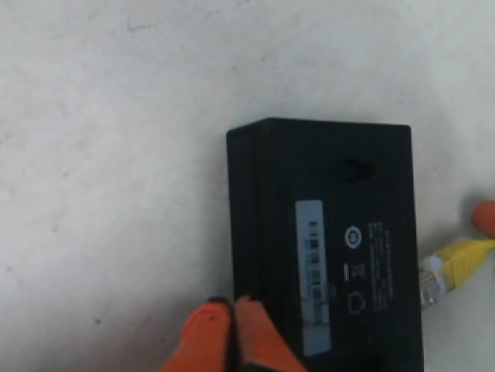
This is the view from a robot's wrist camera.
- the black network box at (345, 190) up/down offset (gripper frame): 3.1 centimetres up.
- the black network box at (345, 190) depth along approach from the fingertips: 2.1 centimetres.
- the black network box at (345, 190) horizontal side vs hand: Right.
